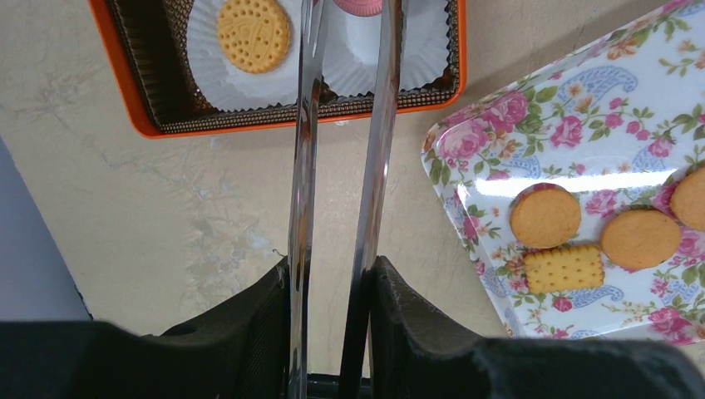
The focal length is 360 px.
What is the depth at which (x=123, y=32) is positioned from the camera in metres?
0.209

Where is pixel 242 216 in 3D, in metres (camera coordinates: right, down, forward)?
(-0.096, 0.011, 0.298)

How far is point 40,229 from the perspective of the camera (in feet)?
1.265

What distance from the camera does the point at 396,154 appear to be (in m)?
0.249

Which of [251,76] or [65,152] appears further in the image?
[65,152]

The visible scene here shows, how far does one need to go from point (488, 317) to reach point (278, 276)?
0.741ft

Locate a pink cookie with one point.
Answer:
(357,5)

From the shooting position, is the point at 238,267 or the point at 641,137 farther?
the point at 238,267

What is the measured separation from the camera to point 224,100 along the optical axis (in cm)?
23.9

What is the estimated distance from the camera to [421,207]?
0.855ft

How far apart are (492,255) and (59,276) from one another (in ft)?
1.525

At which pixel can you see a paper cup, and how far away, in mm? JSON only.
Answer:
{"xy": [416, 50], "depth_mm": 211}

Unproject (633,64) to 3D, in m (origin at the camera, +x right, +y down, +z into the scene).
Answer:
(0.154, -0.077, 0.197)

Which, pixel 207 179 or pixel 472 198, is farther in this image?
pixel 207 179

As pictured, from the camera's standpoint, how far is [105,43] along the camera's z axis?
0.656 ft

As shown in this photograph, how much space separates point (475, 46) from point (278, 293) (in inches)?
7.43

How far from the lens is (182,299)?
35.3 cm

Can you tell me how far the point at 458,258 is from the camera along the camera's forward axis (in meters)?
0.270

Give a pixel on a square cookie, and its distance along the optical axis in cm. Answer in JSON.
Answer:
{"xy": [564, 268], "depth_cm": 24.2}

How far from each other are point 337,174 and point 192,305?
212 millimetres
